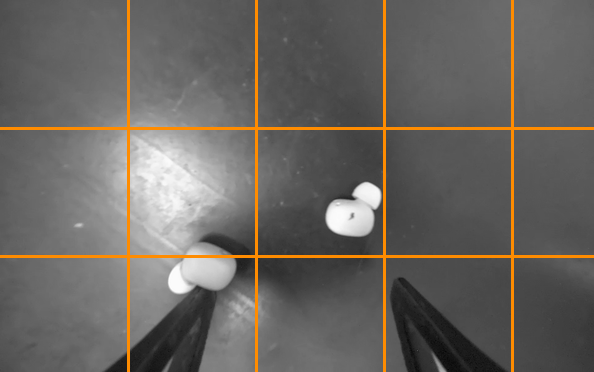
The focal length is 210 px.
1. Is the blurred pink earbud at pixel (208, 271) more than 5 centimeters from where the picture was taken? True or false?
true
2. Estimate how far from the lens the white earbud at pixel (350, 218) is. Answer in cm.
approx. 9.3 centimeters
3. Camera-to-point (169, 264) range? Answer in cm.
approx. 9.3 centimeters
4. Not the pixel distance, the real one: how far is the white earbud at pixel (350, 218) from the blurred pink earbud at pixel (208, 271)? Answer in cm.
approx. 6.3 centimeters
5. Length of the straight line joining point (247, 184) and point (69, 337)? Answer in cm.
approx. 9.8 centimeters
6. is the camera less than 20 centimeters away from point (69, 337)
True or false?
true
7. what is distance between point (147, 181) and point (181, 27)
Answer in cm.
approx. 6.1 centimeters
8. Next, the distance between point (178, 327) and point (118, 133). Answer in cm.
approx. 7.4 centimeters
